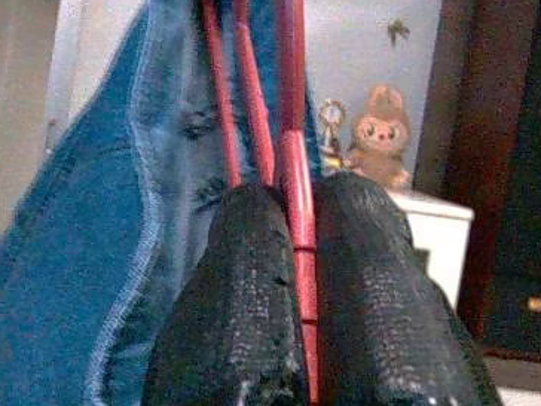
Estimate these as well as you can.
Quick one: depth of pixel <321, 307>? Give it in cm. ~7 centimetres
pixel <361, 333> or pixel <405, 139> nearer to camera pixel <361, 333>
Depth reading at pixel <394, 146>? Give it in cm. ~126 centimetres
Please report the distance between the lens and pixel <257, 256>. Give it in cm. ~7 centimetres
Give me the range from the camera to pixel <198, 78>. Give it in cm. ~18 centimetres
Range to pixel <248, 247>? Give it in cm. ~7 centimetres
